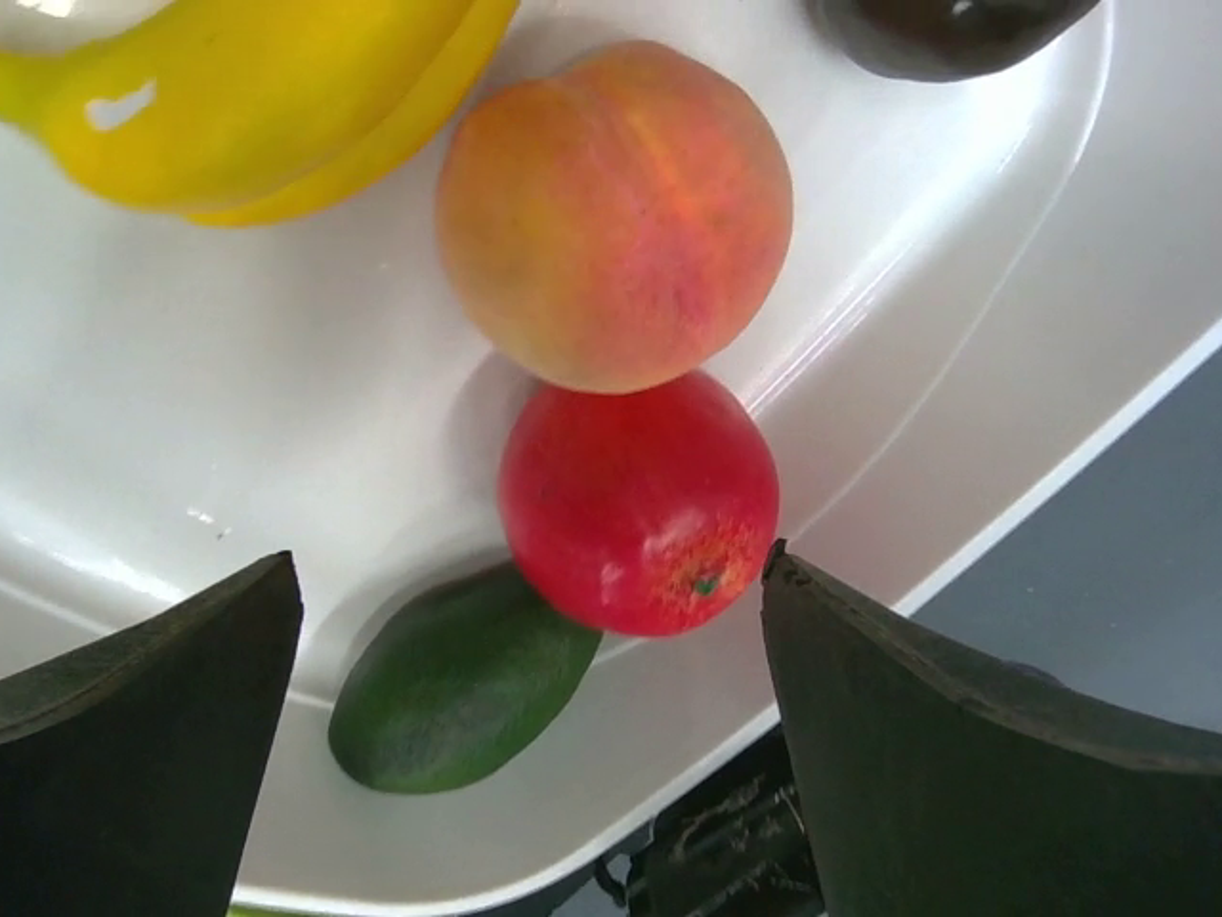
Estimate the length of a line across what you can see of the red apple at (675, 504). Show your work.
Actual size ~ 7.4 cm
Edges: (502, 521), (779, 494)
Size in the image = sqrt((779 - 502)**2 + (521 - 494)**2) = 278 px
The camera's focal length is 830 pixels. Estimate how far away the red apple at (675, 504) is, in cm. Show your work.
Distance = focal length * actual size / size in the image = 830 * 7.4 / 278 = 22.1 cm
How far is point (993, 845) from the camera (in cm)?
7.4
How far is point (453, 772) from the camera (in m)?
0.26
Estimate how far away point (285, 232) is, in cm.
21.0
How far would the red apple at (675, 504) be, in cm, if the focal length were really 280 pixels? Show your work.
Distance = focal length * actual size / size in the image = 280 * 7.4 / 278 = 7.5 cm
